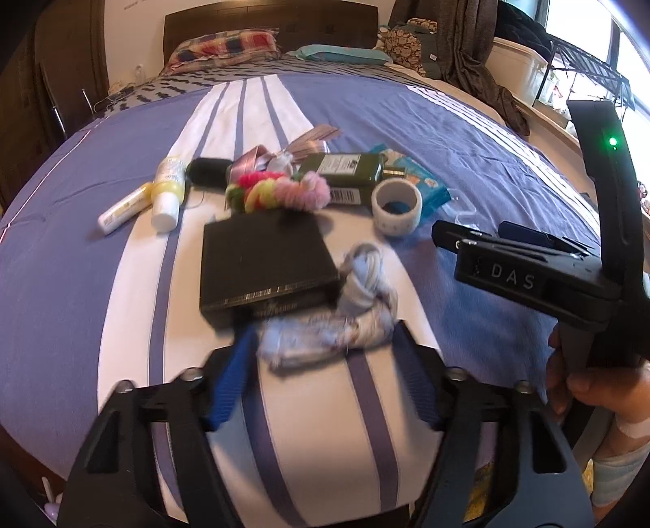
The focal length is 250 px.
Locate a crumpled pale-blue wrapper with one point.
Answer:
(325,324)

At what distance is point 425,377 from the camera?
0.075 metres

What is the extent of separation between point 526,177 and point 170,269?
52.0cm

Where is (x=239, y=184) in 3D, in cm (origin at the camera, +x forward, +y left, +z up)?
(16.9, 6.3, 5.7)

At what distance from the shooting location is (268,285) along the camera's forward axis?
11.8 cm

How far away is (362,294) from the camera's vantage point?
113 millimetres

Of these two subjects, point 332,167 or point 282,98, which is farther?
point 282,98

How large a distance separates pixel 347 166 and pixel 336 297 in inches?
4.02

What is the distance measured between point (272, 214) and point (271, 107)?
32.6 cm

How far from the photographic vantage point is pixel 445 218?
19.0 centimetres

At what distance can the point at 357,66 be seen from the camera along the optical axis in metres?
1.007

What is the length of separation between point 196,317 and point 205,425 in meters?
0.079

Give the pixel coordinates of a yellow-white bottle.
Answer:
[169,194]

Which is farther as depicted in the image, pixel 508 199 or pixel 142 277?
pixel 508 199

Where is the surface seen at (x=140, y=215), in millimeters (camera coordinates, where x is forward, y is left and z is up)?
(179, 169, 42)

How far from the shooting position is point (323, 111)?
0.354m

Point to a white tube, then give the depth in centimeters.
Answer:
[122,207], 16.5 centimeters

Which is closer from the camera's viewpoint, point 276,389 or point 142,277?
point 276,389

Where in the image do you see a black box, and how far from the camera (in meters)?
(265, 260), 0.129 meters

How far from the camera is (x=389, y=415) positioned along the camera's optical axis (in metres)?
0.100

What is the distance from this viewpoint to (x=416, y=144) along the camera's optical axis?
295 millimetres
